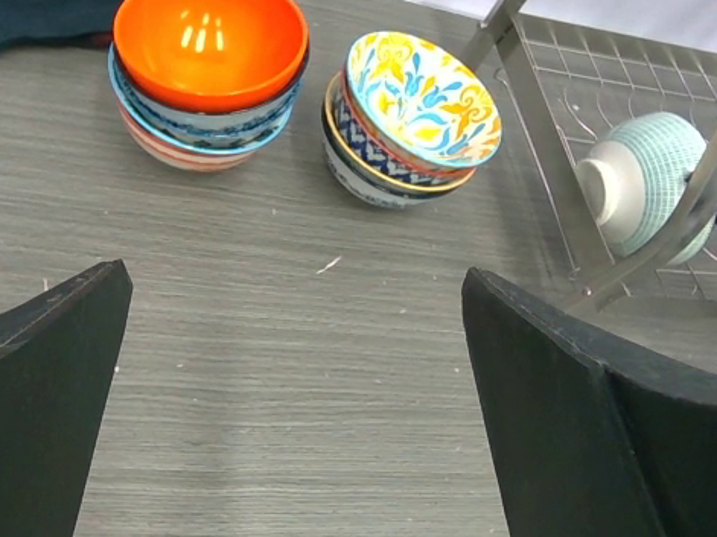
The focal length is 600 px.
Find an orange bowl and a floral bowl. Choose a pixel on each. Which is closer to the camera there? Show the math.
Orange bowl: pixel (213, 41), depth ~ 37.6 cm
Floral bowl: pixel (427, 105), depth ~ 45.7 cm
Compare the depths: 37.6 < 45.7
Closer: orange bowl
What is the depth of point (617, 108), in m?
0.63
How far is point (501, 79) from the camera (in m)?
0.60
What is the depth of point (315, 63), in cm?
53.4
